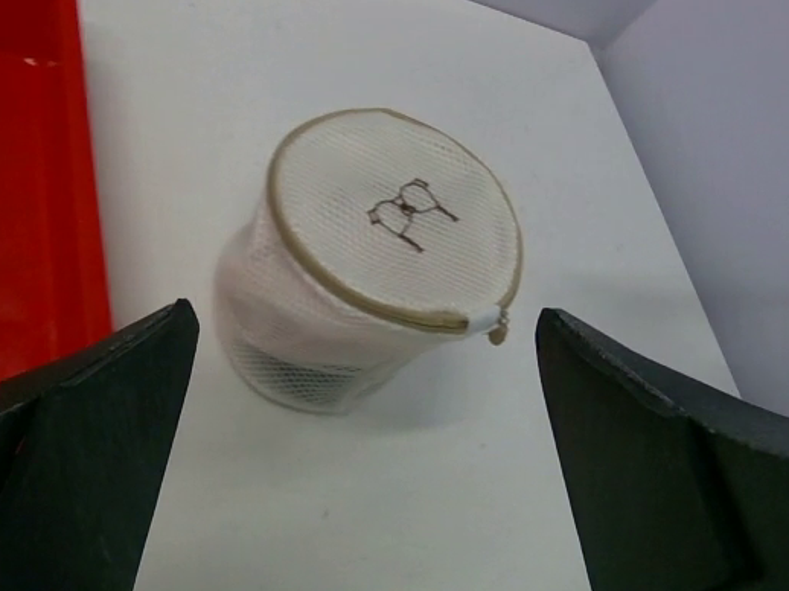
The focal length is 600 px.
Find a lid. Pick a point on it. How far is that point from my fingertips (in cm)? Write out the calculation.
Where the fingertips would meet: at (365, 318), depth ≈ 14.9 cm
Lid: at (386, 209), depth ≈ 34.3 cm
Ahead = object depth − fingertip depth = 34.3 − 14.9 = 19.4 cm
Right of the fingertips ≈ 0.4 cm
Down from the fingertips ≈ -4.0 cm
Total distance = √(ahead² + right² + down²) = √(19.4² + 0.4² + (-4.0)²) = 19.8 cm
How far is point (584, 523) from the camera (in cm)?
11.6
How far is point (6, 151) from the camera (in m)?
0.39
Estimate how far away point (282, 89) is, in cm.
55.0
